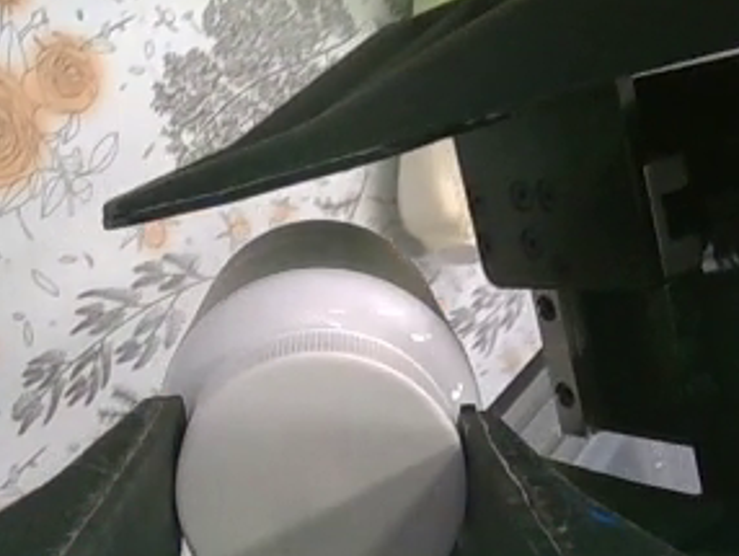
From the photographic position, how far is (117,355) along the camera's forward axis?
372mm

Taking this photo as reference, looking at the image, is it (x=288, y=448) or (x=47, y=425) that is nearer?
(x=288, y=448)

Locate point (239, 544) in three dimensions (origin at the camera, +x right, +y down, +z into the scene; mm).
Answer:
(-17, 36, 134)

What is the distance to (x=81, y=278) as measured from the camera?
14.31 inches

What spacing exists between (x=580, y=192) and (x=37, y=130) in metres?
0.230

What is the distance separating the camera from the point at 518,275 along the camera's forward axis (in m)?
0.215

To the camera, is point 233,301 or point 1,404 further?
point 1,404

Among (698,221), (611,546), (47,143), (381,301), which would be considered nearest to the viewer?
(611,546)

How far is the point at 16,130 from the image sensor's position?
351mm

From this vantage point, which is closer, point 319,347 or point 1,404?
point 319,347

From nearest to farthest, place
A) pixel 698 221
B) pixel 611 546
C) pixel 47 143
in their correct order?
1. pixel 611 546
2. pixel 698 221
3. pixel 47 143

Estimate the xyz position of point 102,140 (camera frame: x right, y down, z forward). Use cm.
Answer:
(-10.1, -5.1, 38.0)

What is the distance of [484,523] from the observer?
0.398ft

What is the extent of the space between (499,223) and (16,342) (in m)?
0.195

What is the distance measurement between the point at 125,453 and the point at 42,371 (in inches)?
9.57

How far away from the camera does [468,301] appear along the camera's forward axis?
22.31 inches

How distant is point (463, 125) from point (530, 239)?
5.2 centimetres

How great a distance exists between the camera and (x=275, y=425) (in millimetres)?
131

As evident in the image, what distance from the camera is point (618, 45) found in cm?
14.7

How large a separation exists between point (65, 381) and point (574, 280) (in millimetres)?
214

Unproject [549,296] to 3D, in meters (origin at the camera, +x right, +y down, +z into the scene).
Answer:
(0.038, 0.004, 0.217)

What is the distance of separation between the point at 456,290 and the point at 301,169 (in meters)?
0.398

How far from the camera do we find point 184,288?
40.2cm
